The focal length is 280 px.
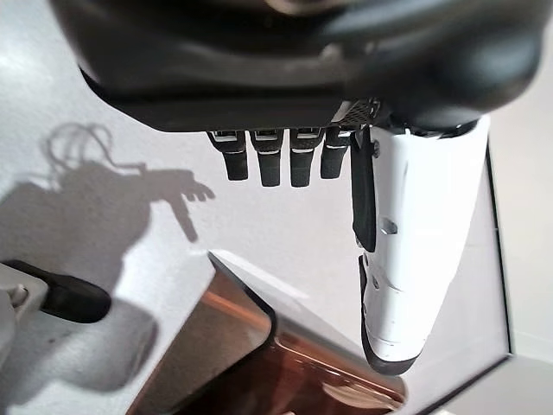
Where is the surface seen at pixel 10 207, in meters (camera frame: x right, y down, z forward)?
(-0.461, 0.002, 0.469)

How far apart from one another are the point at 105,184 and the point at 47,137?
0.119 meters

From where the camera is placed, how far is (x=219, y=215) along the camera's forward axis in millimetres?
659

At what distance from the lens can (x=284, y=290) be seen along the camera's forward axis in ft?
2.440

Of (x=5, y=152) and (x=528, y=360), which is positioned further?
(x=528, y=360)

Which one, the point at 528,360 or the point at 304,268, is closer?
the point at 304,268

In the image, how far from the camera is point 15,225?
0.473 meters

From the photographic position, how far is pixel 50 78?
19.51 inches

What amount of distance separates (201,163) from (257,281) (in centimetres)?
31.9

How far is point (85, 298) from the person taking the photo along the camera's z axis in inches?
19.29

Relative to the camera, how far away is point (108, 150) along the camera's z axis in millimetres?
545

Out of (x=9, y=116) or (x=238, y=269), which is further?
(x=238, y=269)

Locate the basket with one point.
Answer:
(285, 364)

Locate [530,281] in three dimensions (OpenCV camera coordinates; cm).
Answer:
(103.5, 31.9, 117.4)

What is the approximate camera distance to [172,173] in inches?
23.90

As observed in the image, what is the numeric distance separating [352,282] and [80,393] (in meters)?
0.694

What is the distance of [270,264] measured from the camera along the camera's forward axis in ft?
2.376

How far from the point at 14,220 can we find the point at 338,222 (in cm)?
72.4
